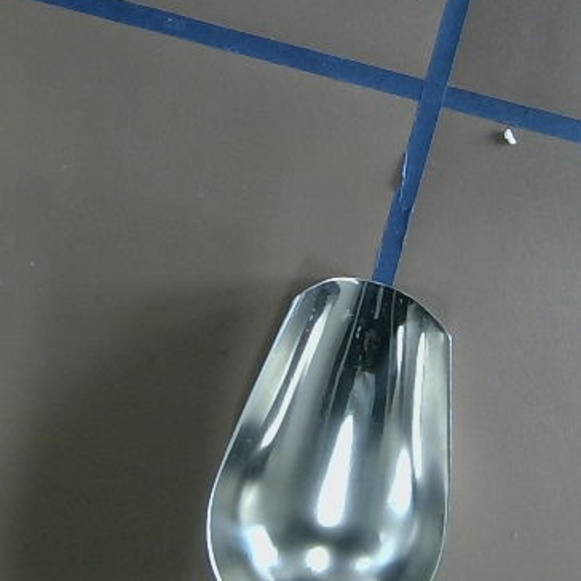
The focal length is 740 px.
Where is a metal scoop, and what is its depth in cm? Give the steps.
Location: (328, 501)
Opposite edges: (226, 450), (446, 459)
Span in the image = √((446 - 226)² + (459 - 450)²) = 220 px
Actual span ≈ 9.6 cm
Distance = focal length · actual span / span in the image = 740 · 9.6 / 220 = 32.3 cm
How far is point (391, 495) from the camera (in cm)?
31.6
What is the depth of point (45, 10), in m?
0.334
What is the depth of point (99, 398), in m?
0.339
